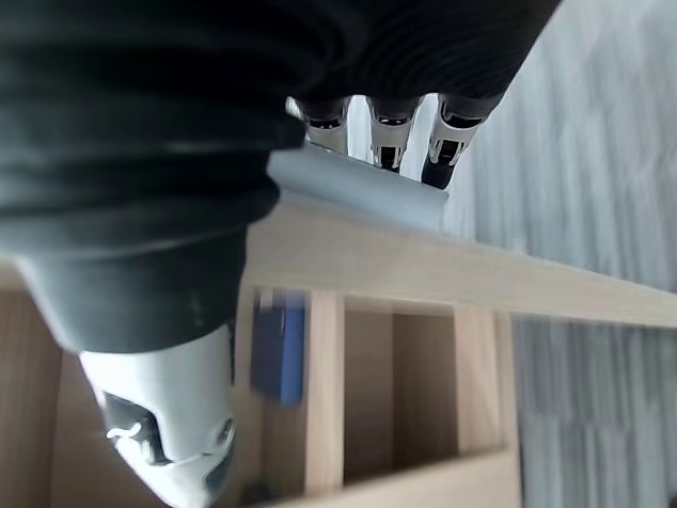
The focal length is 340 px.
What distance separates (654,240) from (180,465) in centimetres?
74.2

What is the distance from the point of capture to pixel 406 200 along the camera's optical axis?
0.14 metres

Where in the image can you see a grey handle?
(355, 191)

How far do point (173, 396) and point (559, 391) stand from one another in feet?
2.50

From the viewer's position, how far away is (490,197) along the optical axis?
0.85 meters

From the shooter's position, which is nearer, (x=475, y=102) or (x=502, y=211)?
(x=475, y=102)

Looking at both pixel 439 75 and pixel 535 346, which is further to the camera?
pixel 535 346

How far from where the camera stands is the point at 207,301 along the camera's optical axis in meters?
0.05

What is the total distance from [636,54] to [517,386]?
65.7 centimetres

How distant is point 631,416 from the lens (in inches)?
21.57

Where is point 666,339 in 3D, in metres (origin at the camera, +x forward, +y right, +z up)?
(0.534, 0.501, -0.132)

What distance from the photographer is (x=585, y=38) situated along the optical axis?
0.73m

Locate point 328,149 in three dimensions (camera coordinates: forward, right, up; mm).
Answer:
(136, -4, 41)

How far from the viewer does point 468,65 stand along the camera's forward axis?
3.14 inches

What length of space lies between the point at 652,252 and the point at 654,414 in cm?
25.4

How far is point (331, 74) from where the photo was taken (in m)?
0.07

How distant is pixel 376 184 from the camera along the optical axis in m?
0.14

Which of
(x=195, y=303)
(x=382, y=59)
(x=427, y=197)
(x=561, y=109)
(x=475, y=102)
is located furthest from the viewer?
(x=561, y=109)
